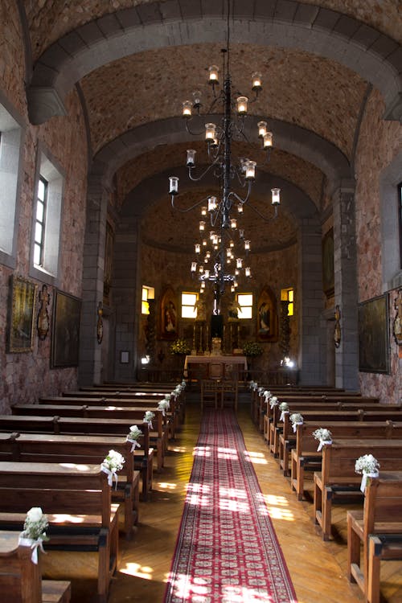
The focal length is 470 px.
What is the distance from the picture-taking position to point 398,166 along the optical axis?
9.67 m

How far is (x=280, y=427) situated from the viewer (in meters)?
8.70

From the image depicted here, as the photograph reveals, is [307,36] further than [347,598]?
Yes

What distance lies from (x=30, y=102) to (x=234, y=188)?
1300 centimetres

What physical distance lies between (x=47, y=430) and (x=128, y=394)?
359cm

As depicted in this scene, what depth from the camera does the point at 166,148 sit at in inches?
654

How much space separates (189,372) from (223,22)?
13224 mm

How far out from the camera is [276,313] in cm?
2103

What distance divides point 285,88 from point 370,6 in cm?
377

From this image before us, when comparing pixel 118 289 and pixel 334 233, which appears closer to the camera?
pixel 334 233

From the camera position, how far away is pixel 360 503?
19.0ft

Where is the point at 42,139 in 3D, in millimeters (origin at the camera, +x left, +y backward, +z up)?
(3080, -9195, 3143)

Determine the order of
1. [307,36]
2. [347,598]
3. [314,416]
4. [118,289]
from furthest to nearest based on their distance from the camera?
[118,289] → [307,36] → [314,416] → [347,598]

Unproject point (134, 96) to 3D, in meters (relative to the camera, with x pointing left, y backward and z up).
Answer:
(1.73, -12.35, 5.35)

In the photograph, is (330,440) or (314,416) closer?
(330,440)

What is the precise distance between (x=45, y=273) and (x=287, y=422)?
5.53 metres

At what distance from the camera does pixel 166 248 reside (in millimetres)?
21703

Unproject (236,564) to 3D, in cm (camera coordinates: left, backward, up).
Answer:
(-31, -409, -226)

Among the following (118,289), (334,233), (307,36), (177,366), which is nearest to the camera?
(307,36)

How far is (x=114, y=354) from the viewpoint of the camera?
16.9 m

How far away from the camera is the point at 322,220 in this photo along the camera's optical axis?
56.6 ft

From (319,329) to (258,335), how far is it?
15.4 ft

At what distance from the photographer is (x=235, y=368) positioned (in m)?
16.5
